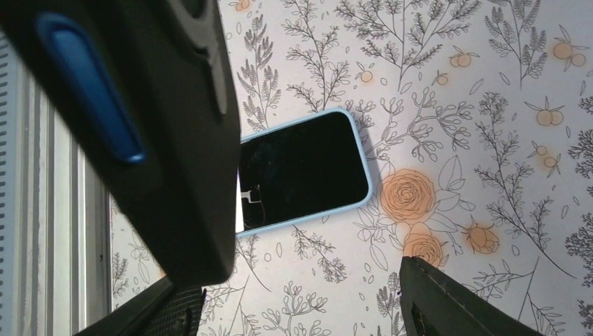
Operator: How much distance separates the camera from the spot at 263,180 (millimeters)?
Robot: 234mm
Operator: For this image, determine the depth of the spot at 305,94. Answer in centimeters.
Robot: 24.4cm
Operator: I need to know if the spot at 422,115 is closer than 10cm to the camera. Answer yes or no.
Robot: No
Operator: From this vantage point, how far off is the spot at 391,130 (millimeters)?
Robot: 224mm
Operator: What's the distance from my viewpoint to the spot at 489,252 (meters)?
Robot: 0.200m
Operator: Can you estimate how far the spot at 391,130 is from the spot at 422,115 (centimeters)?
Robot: 2.4cm
